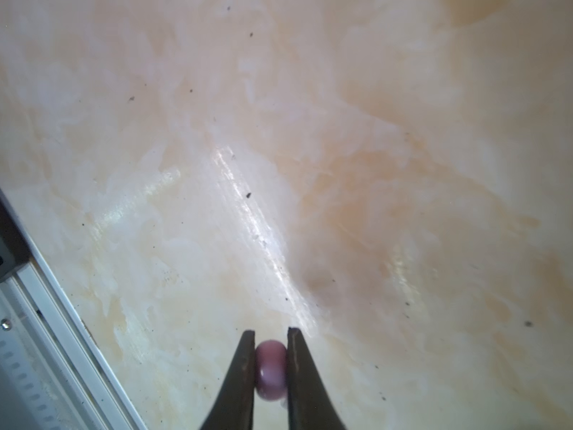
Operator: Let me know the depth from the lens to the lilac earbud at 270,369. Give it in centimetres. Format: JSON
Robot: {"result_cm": 8.0}
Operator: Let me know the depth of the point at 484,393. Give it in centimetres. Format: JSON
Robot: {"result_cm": 12.1}
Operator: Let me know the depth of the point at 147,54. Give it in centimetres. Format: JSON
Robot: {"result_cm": 11.1}
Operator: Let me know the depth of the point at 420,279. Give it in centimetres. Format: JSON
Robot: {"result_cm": 11.3}
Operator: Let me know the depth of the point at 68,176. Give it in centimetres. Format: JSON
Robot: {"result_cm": 13.8}
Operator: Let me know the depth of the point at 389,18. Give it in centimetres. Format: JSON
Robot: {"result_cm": 9.0}
